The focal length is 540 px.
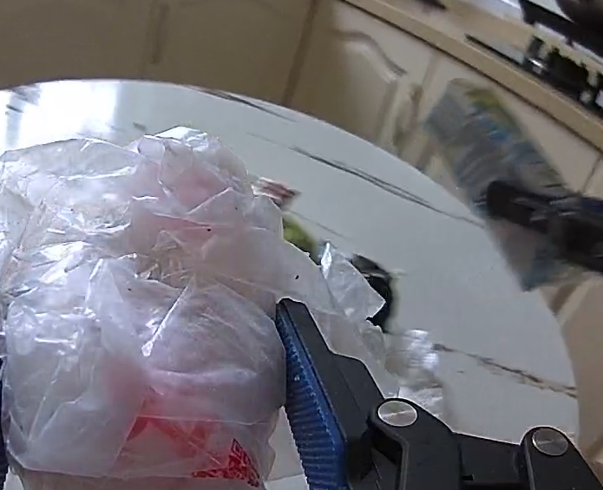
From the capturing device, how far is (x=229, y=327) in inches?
4.26

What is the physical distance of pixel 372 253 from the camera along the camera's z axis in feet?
1.478

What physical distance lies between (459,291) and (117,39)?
0.944 meters

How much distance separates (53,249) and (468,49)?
3.586ft

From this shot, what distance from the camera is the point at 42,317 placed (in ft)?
0.309

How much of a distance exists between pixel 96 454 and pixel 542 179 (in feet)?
0.902

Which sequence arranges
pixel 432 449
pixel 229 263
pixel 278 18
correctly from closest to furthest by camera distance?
pixel 432 449 < pixel 229 263 < pixel 278 18

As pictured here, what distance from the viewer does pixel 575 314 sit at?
39.02 inches

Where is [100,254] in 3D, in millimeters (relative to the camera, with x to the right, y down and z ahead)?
(-40, 2, 108)

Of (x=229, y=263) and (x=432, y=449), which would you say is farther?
(x=229, y=263)

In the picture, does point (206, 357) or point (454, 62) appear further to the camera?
point (454, 62)

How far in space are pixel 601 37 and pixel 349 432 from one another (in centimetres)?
112.6

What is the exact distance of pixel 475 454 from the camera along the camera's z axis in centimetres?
8.4

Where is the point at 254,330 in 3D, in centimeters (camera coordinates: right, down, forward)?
(-0.9, 1.7, 11.2)

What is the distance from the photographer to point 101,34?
1049 mm

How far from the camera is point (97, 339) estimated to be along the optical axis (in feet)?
0.301

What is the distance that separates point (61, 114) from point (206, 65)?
2.764ft

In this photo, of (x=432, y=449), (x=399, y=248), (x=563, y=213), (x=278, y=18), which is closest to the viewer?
(x=432, y=449)

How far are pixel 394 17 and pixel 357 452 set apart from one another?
4.053ft

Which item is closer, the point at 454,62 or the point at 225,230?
the point at 225,230

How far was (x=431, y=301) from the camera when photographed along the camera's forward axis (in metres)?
0.423

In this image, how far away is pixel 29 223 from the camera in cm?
11.4

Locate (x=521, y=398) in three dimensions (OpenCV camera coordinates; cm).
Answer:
(15.8, 10.8, 36.1)
